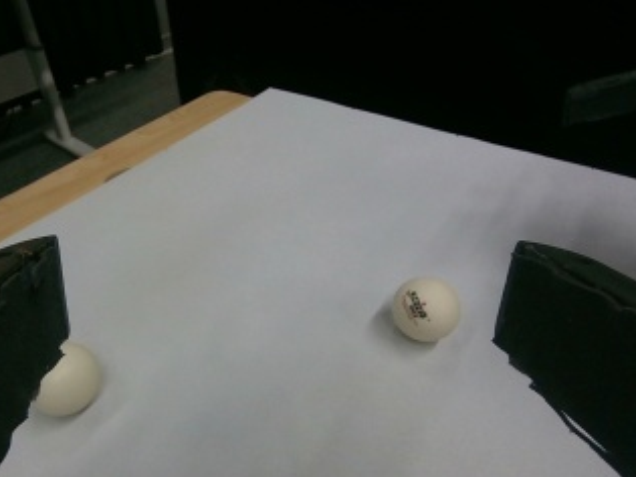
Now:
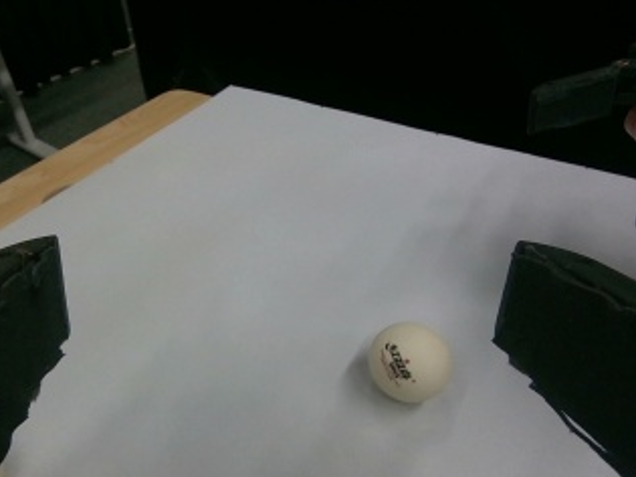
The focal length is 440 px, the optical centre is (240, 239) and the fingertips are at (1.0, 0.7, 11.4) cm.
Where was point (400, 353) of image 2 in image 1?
[419, 297]
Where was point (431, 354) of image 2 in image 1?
[443, 300]
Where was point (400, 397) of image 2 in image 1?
[417, 336]
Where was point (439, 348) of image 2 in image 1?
[450, 296]
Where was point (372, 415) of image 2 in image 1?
[392, 354]
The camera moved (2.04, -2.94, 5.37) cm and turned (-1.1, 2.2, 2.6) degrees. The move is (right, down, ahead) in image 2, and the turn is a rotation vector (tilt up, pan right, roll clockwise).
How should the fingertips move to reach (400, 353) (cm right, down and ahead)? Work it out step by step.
Match in image 1: (419, 297)
Lens distortion: small
Without the rotation = (419, 297) rotated by (1.1, -2.2, -2.6) degrees = (401, 280)
Shift in y = 280 - 353 = -73 px
Pixels from centre = 280 - 239 = 41 px
Depth = (focal length * move down - pixels from centre * move ahead) / shift = (440 * (-2.94) - 41 * 5.37) / (-73) = (-1293.6 - 220.17) / (-73) = -1513.77 / (-73) = 20.7 cm
Right of the camera = (x - centre x) * depth / focal length = (400 - 240) * 20.7 / 440 = 7.5 cm
Down from the camera = (y - centre y) * depth / focal length = (353 - 239) * 20.7 / 440 = 5.4 cm
Offset = (right, down, depth) - fingertips = (7.5, 5.4, 20.7) - (1.0, 0.7, 11.4) = (6.5, 4.7, 9.3) cm
Between the fingers? no
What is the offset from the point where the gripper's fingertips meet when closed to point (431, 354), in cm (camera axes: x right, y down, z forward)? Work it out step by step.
Match in image 1: (443, 300)
Lens distortion: small
Without the rotation = (443, 300) rotated by (1.1, -2.2, -2.6) degrees = (425, 282)
Shift in y = 282 - 354 = -72 px
Pixels from centre = 282 - 239 = 43 px
Depth = (focal length * move down - pixels from centre * move ahead) / shift = (440 * (-2.94) - 43 * 5.37) / (-72) = (-1293.6 - 230.91) / (-72) = -1524.51 / (-72) = 21.2 cm
Right of the camera = (x - centre x) * depth / focal length = (431 - 240) * 21.2 / 440 = 9.2 cm
Down from the camera = (y - centre y) * depth / focal length = (354 - 239) * 21.2 / 440 = 5.5 cm
Offset = (right, down, depth) - fingertips = (9.2, 5.5, 21.2) - (1.0, 0.7, 11.4) = (8.2, 4.8, 9.8) cm
Between the fingers? no
